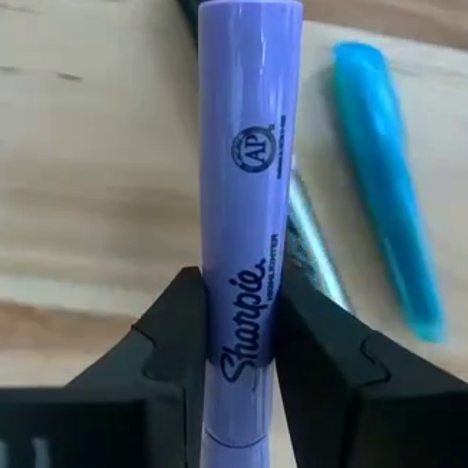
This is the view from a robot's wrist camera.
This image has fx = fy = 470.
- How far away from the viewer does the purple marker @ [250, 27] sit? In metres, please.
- ~0.071 metres
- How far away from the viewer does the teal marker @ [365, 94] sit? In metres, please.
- ~0.113 metres
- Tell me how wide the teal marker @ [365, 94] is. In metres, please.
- ~0.013 metres
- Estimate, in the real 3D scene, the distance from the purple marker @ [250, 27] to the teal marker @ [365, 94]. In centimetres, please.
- ~5.3 centimetres
